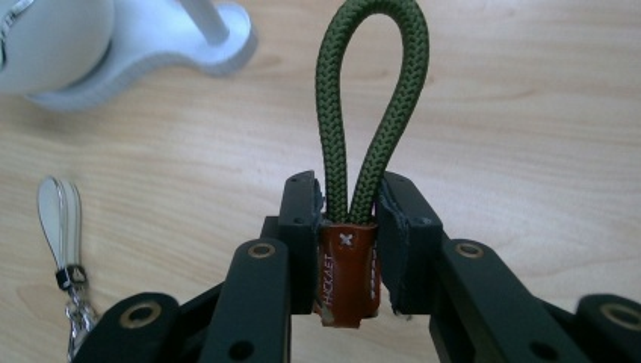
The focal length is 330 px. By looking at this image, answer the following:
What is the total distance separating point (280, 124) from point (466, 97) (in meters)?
0.131

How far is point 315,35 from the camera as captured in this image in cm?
26.0

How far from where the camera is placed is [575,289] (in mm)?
181

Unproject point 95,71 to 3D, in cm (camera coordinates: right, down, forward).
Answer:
(-18.8, -9.2, 27.4)

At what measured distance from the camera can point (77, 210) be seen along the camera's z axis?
256mm

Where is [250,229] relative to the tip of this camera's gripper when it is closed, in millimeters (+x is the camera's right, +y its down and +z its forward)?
(-57, 26, 114)

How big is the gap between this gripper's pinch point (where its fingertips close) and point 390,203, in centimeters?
2.9

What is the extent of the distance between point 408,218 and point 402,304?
0.069 feet

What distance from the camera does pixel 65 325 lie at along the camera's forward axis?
0.760ft

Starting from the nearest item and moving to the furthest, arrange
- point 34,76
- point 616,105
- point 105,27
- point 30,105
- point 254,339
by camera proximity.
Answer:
point 254,339 < point 616,105 < point 34,76 < point 105,27 < point 30,105

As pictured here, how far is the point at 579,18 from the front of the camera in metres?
0.224

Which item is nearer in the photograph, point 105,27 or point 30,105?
point 105,27

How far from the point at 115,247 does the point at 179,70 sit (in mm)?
150

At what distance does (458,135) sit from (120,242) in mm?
253

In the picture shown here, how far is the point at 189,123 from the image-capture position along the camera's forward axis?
10.21 inches

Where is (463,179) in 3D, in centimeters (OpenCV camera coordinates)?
(9.1, -0.1, 20.9)

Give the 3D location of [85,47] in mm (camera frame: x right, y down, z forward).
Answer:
(-170, -97, 237)

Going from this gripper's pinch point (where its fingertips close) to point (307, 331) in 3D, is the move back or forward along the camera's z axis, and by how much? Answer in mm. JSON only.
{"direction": "forward", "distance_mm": 89}

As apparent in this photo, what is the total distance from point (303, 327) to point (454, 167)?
139 mm

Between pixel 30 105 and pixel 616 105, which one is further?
pixel 30 105

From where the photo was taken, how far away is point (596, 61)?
0.214 m

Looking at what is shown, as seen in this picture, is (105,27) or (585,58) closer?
(585,58)

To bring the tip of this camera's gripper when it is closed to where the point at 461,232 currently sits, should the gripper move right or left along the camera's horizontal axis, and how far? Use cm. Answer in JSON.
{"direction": "right", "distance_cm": 7.8}

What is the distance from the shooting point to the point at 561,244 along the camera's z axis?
0.189 meters

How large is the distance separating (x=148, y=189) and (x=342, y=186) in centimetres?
21.1

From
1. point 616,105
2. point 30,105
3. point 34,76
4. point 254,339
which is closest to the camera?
point 254,339

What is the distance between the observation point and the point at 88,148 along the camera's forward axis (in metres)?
0.271
